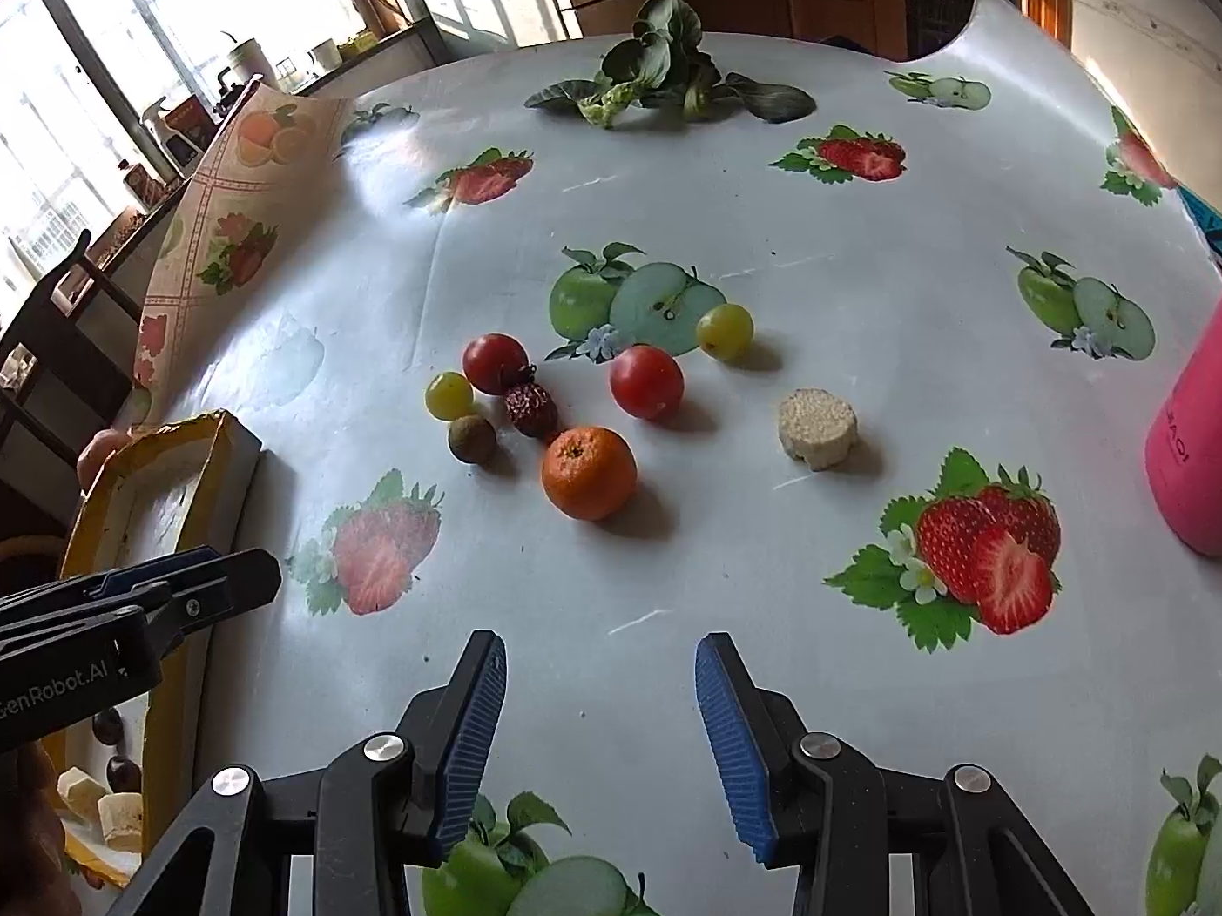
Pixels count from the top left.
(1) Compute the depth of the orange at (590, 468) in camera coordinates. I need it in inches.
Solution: 7.4 inches
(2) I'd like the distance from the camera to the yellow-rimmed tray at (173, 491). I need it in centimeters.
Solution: 30.8 centimeters
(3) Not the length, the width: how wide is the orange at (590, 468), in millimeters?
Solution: 34 millimeters
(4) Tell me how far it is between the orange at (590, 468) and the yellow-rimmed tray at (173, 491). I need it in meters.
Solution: 0.335 meters
